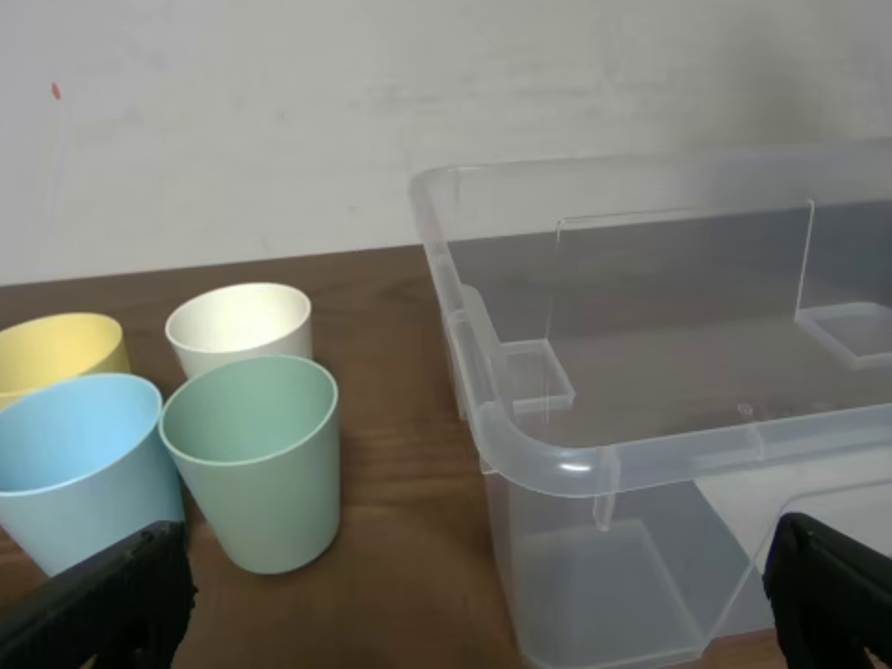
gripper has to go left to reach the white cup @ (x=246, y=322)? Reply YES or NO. YES.
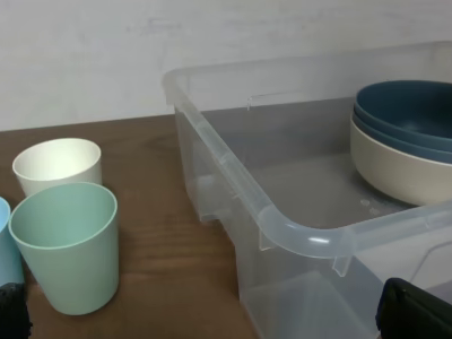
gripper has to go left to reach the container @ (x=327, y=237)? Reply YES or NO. NO.
